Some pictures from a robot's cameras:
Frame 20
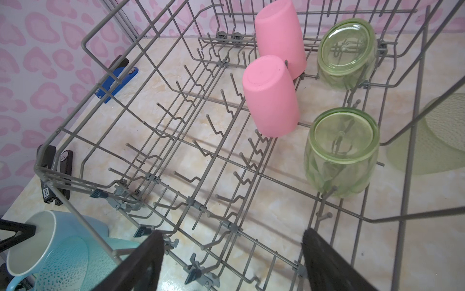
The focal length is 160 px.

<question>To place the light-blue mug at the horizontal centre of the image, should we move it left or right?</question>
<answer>Right</answer>
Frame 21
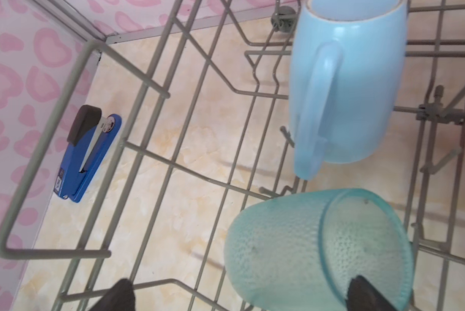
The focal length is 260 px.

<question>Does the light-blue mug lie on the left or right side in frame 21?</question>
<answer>Right</answer>
